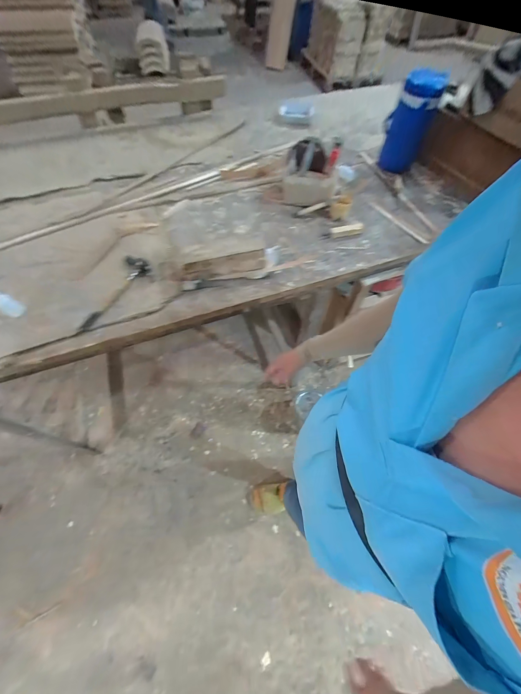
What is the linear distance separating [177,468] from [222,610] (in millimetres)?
540

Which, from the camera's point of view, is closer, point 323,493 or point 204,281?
point 323,493

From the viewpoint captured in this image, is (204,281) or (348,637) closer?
(204,281)

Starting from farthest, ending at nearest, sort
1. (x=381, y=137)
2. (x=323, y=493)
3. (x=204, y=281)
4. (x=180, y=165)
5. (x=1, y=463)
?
1. (x=1, y=463)
2. (x=381, y=137)
3. (x=180, y=165)
4. (x=204, y=281)
5. (x=323, y=493)

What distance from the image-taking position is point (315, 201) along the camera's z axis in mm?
816

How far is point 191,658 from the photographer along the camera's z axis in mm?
945

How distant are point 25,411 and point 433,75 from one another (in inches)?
80.61

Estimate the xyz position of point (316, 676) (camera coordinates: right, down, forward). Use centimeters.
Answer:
(19.1, 112.5, 91.7)

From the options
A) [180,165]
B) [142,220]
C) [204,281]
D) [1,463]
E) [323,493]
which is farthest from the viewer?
[1,463]

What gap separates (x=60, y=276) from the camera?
0.689 meters

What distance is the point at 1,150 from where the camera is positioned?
3.226 ft

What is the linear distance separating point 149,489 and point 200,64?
185.8 cm

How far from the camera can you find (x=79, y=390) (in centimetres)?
135.9

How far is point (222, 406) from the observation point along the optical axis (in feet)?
4.527

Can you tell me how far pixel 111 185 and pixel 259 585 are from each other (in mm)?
1526

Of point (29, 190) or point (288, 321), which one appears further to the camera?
point (288, 321)

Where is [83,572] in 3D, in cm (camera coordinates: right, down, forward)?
(-68.2, 86.7, 103.5)

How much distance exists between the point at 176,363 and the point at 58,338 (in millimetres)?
957

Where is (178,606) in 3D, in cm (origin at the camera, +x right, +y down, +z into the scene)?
(-30.8, 97.5, 101.0)

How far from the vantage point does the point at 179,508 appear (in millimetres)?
1170

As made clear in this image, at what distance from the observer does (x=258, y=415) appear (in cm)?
136.0

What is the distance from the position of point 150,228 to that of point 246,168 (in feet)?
1.464

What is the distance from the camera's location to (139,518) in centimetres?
114.9
